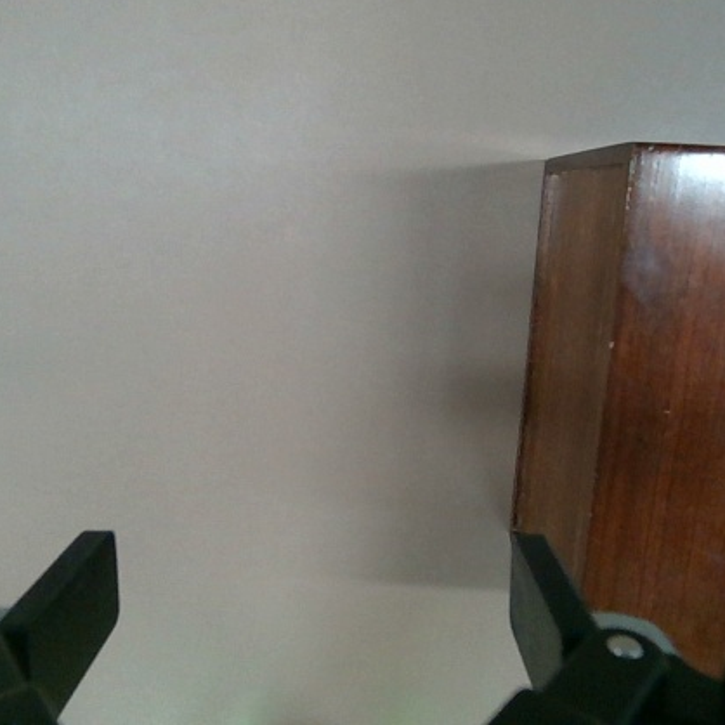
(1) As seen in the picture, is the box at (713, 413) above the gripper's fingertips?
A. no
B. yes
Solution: B. yes
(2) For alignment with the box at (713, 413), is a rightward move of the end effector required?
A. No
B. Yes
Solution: B. Yes
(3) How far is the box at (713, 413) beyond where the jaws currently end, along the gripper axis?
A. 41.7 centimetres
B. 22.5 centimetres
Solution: B. 22.5 centimetres
